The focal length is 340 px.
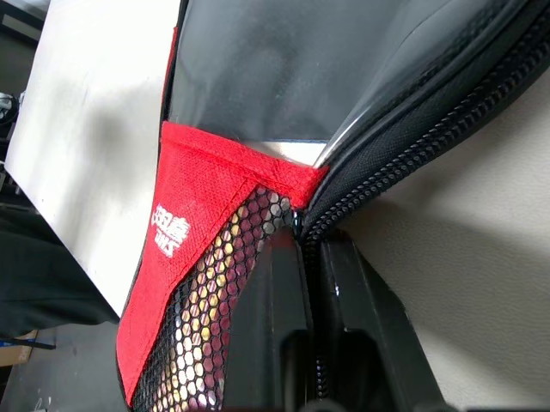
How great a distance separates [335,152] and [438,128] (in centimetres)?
2.3

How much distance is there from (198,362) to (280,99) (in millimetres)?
96

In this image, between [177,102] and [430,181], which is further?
[177,102]

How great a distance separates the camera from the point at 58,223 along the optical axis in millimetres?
332

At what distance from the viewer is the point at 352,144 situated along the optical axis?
0.253ft

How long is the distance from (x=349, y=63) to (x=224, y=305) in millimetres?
86

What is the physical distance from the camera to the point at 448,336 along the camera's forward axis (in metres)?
0.088

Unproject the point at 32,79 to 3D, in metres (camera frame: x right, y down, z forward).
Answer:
(-0.397, -0.210, 0.546)

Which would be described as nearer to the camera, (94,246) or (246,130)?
(246,130)

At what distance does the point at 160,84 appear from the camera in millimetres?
225

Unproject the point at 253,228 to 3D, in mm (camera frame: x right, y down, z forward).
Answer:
(-6, 7, 101)

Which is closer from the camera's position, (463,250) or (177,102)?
(463,250)

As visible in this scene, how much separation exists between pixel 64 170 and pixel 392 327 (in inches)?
14.89

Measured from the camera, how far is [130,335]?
0.484ft

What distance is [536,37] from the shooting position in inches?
2.47

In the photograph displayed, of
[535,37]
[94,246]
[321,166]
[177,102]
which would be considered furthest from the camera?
[94,246]

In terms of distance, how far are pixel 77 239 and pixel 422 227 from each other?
0.942 ft

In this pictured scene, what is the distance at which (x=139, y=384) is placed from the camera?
0.134 m

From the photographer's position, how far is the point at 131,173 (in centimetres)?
23.4

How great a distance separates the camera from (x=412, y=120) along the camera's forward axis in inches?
2.71

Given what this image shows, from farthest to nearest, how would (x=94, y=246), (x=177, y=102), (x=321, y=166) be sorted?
(x=94, y=246)
(x=177, y=102)
(x=321, y=166)

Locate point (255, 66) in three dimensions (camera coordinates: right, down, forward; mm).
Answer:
(-7, -56, 134)

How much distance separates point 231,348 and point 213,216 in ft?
0.191
